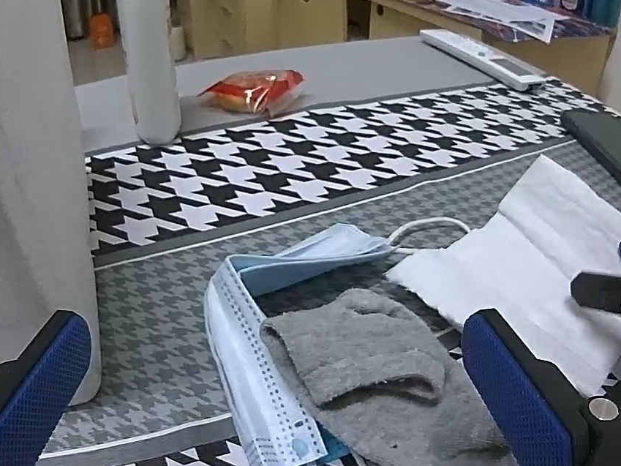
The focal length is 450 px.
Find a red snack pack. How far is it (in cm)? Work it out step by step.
Position in the image: (254, 90)
Endpoints: (207, 95), (297, 90)
Apparent span = sqrt((297 - 207)^2 + (95 - 90)^2) = 90 px
True span ≈ 7.9 cm
Depth = focal length * true span / apparent span = 450 * 7.9 / 90 = 39.5 cm
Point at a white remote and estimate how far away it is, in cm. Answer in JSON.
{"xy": [484, 57], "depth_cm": 47.5}
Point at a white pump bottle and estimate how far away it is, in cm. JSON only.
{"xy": [148, 39], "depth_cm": 29.2}
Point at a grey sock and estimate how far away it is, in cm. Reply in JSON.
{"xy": [389, 397], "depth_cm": 14.8}
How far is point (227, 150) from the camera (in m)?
0.333
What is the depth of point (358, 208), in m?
0.273
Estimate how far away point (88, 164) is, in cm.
32.0
